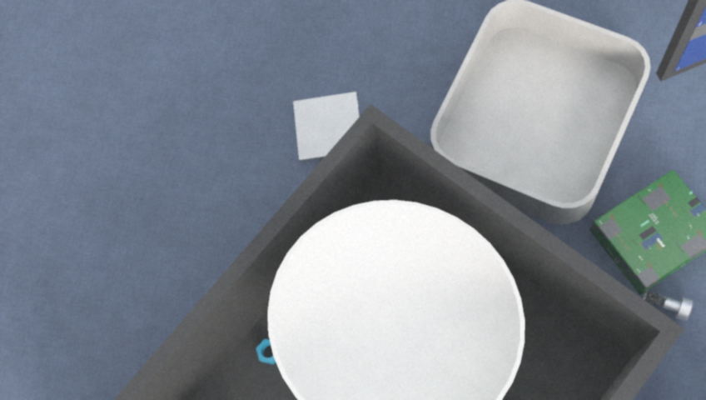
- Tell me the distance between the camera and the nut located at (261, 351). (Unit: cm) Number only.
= 80.7
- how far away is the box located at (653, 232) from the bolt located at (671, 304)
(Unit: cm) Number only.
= 6.3
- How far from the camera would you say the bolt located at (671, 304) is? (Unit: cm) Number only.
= 78.0
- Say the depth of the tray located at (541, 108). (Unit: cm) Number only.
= 86.2
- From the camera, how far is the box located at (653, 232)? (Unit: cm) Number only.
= 78.7
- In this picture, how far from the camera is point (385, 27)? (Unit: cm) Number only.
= 91.2
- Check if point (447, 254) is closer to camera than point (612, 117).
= yep
